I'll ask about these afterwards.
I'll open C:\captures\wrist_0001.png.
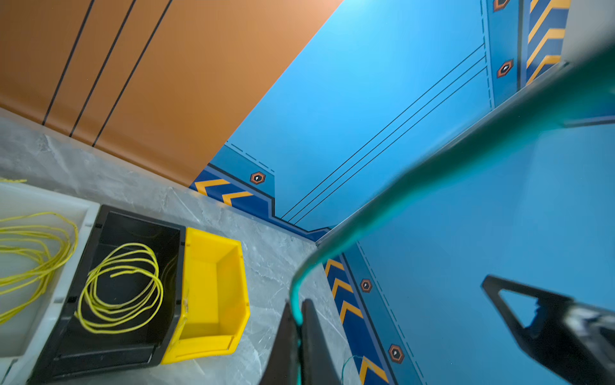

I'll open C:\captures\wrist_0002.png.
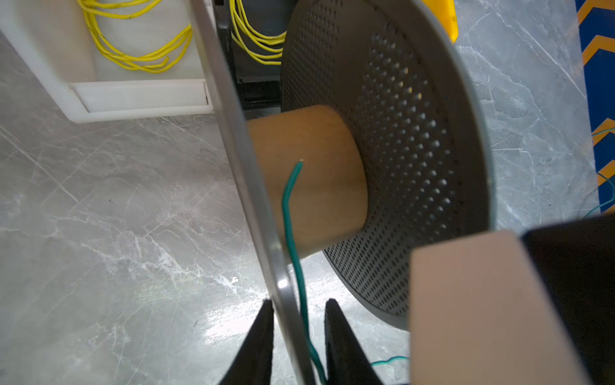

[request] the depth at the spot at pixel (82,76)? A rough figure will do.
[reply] 18 cm.
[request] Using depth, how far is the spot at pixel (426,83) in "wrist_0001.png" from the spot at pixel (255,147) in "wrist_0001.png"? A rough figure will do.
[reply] 47 cm.
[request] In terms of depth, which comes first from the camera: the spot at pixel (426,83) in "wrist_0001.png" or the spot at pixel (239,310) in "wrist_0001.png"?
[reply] The spot at pixel (239,310) in "wrist_0001.png".
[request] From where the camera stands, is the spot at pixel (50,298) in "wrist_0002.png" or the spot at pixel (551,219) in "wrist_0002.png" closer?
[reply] The spot at pixel (50,298) in "wrist_0002.png".
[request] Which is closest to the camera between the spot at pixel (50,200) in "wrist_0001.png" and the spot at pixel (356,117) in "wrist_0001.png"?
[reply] The spot at pixel (50,200) in "wrist_0001.png".
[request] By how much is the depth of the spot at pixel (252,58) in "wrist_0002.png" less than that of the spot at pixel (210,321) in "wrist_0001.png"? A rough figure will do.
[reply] 18 cm.
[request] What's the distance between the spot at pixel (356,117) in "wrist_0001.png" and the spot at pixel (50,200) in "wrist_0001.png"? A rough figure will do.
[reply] 59 cm.
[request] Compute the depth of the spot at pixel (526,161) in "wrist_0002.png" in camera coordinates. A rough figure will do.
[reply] 37 cm.
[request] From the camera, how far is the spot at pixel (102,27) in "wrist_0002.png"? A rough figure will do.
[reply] 20 cm.
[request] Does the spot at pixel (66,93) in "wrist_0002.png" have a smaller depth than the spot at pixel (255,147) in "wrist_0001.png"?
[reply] Yes.
